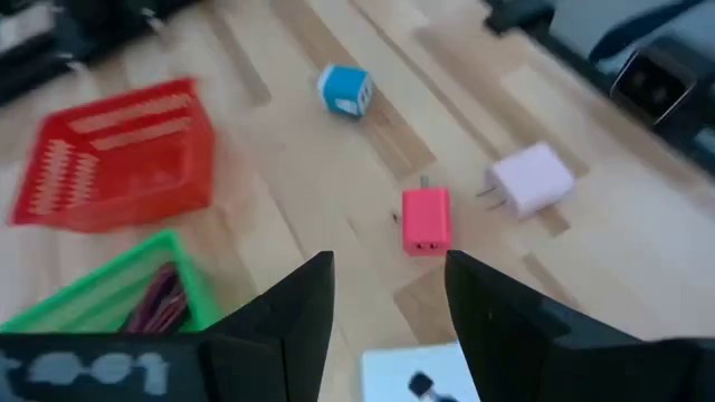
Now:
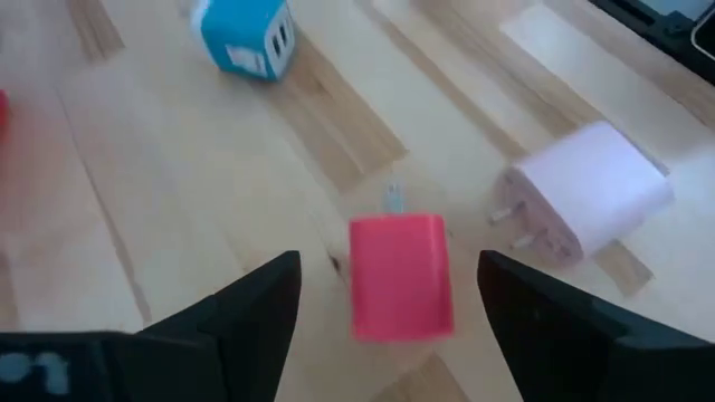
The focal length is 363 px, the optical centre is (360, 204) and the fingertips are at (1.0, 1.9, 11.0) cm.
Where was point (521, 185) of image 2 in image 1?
[494, 177]
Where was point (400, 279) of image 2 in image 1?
[425, 219]
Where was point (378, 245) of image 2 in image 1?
[416, 205]
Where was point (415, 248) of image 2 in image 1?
[434, 207]
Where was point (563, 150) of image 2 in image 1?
[516, 158]
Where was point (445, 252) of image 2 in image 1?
[447, 207]
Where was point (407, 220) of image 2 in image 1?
[430, 192]
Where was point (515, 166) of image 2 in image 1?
[491, 167]
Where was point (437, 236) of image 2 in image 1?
[443, 199]
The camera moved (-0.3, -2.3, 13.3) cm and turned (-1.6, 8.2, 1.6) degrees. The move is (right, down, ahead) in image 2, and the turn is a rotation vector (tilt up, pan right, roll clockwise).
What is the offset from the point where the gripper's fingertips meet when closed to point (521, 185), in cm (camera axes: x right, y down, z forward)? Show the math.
In image 1: (494, 177)
Lens distortion: small
Without the rotation = (494, 177) rotated by (1.6, -8.2, -1.6) degrees = (437, 165)
Disparity in x = 437 - 521 = -84 px
Pixels from centre = 437 - 360 = 77 px
Depth = (focal length * move right - pixels from centre * move ahead) / disparity = (363 * (-0.3) - 77 * 13.3) / (-84) = (-108.9 - 1024.1) / (-84) = -1133 / (-84) = 13.5 cm
Right of the camera = (x - centre x) * depth / focal length = (521 - 360) * 13.5 / 363 = 6.0 cm
Down from the camera = (y - centre y) * depth / focal length = (185 - 204) * 13.5 / 363 = -0.7 cm
From the fingertips = (right, down, depth) - fingertips = (6.0, -0.7, 13.5) - (1.0, 1.9, 11.0) = (5.0, -2.6, 2.5) cm
Would closing now pinch that exact spot? no
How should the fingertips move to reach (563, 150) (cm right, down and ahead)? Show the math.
In image 1: (516, 158)
Lens distortion: small
Without the rotation = (516, 158) rotated by (1.6, -8.2, -1.6) degrees = (457, 147)
Disparity in x = 457 - 563 = -106 px
Pixels from centre = 457 - 360 = 97 px
Depth = (focal length * move right - pixels from centre * move ahead) / disparity = (363 * (-0.3) - 97 * 13.3) / (-106) = (-108.9 - 1290.1) / (-106) = -1399 / (-106) = 13.2 cm
Right of the camera = (x - centre x) * depth / focal length = (563 - 360) * 13.2 / 363 = 7.4 cm
Down from the camera = (y - centre y) * depth / focal length = (150 - 204) * 13.2 / 363 = -2.0 cm
From the fingertips = (right, down, depth) - fingertips = (7.4, -2.0, 13.2) - (1.0, 1.9, 11.0) = (6.4, -3.9, 2.2) cm
Would closing now pinch that exact spot? no
